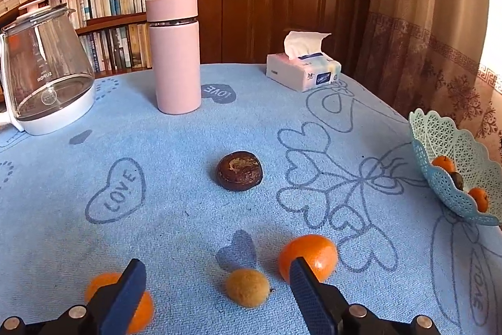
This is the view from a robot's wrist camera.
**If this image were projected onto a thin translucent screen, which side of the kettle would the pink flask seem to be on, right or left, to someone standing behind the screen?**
Left

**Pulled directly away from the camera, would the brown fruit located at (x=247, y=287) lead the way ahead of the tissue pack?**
No

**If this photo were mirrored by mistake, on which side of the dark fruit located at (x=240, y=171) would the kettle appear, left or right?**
Right

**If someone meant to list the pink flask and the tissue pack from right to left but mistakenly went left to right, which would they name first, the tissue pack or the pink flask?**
The pink flask

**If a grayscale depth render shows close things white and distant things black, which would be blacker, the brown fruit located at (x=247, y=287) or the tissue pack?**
The tissue pack

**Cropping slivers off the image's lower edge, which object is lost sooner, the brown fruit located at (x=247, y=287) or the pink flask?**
The brown fruit

